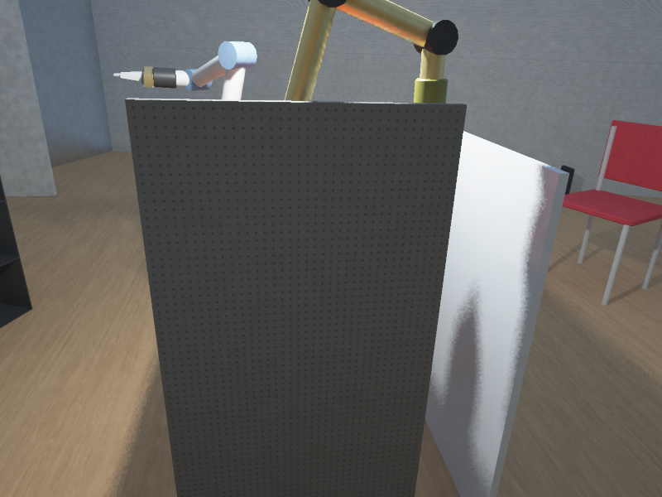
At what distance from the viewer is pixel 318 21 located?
76.9 centimetres

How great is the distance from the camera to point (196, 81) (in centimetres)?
160.5

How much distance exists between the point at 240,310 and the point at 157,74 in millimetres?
1095

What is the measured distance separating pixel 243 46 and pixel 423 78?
0.60m

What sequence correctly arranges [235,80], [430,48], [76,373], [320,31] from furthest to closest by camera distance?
[76,373]
[235,80]
[430,48]
[320,31]

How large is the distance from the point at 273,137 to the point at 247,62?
62.7 cm

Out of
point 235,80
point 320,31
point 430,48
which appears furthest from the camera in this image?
point 235,80

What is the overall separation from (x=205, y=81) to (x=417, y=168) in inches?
39.85

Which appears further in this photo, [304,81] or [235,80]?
[235,80]

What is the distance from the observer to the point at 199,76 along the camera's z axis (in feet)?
5.08

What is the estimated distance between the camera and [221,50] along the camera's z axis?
1.27 meters

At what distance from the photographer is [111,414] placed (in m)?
1.60

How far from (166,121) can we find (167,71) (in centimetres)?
102.0

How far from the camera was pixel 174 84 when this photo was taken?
5.352ft

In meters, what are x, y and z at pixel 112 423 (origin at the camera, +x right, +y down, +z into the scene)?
(-0.719, 0.577, 1.564)

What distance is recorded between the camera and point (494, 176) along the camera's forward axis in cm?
109.7

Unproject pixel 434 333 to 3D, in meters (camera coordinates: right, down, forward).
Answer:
(0.207, 0.171, 0.955)

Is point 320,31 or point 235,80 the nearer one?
point 320,31

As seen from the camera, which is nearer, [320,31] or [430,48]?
[320,31]

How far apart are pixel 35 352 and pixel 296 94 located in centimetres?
172.2

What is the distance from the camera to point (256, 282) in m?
0.86

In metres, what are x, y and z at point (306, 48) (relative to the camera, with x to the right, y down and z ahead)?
(-0.040, -0.329, 0.782)

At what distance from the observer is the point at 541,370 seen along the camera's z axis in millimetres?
1898
